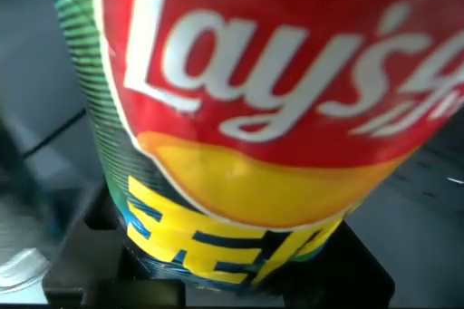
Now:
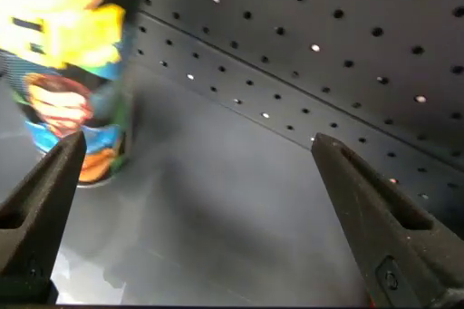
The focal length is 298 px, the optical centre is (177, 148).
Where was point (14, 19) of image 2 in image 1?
moved
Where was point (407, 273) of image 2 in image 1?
on the gripper
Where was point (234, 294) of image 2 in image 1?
out of view
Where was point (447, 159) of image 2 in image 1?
out of view
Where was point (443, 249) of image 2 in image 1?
on the gripper
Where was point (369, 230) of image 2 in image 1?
on the gripper
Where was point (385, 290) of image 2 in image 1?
on the gripper
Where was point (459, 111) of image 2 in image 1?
out of view
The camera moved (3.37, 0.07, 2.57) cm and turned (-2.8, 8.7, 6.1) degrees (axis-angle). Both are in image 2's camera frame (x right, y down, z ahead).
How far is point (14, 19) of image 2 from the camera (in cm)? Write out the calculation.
Match in image 1: it moved, so can't triangulate
Depth by eye ≈ 9.8 cm
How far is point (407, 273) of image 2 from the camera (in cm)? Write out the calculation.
Match in image 1: it moves with the camera, so can't triangulate
Depth by eye ≈ 7.1 cm
